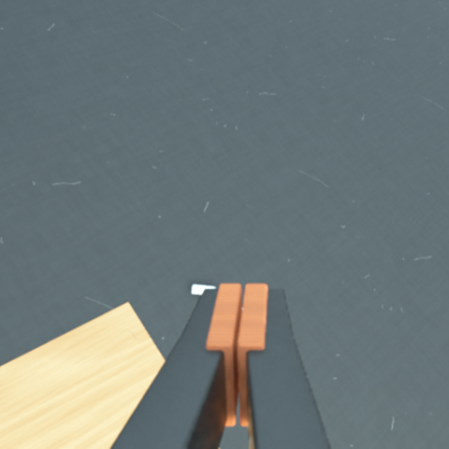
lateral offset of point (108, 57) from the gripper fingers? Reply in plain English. Estimate: 13.3 cm to the left.
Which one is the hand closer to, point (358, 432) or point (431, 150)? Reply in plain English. It's point (358, 432).
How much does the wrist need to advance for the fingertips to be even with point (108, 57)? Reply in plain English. About 33.9 cm along the axis.
